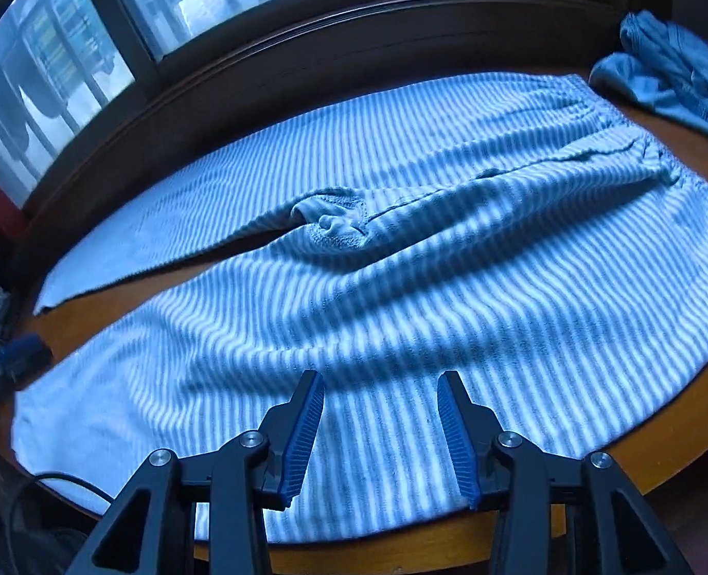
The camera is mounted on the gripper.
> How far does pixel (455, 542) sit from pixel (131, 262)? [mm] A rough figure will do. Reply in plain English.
The distance from pixel (131, 262) to pixel (455, 542) is 337 mm.
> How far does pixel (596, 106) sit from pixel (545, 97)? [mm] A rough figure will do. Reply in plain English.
The distance from pixel (545, 97) to pixel (596, 106) is 48 mm.
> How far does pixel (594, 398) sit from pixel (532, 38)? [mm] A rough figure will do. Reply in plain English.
The distance from pixel (532, 38) to pixel (594, 398) is 435 mm.
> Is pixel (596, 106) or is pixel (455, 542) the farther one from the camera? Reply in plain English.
From the camera's viewpoint, the farther of pixel (596, 106) and pixel (455, 542) is pixel (596, 106).
